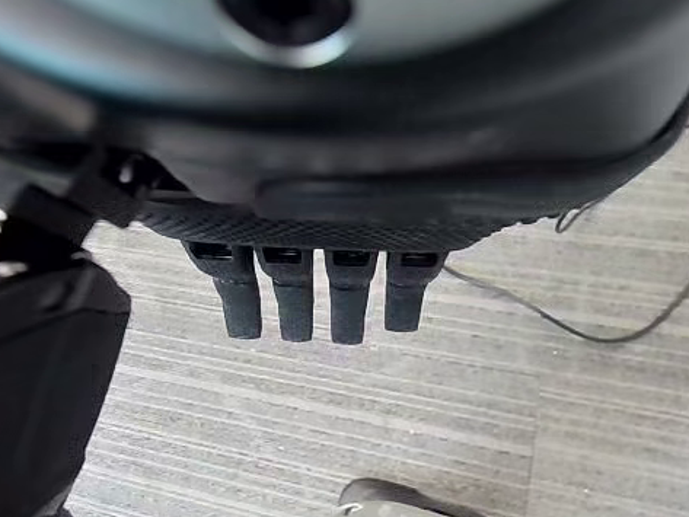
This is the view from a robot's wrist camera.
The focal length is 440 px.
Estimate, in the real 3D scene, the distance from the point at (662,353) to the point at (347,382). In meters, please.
approximately 0.363 meters
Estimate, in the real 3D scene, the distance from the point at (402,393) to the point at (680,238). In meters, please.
approximately 0.362 meters
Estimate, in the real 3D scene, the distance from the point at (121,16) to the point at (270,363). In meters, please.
approximately 0.607 meters
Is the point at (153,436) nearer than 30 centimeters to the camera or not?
no
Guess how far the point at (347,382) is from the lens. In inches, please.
approximately 22.6 inches
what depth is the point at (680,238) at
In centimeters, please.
approximately 49.4 centimeters
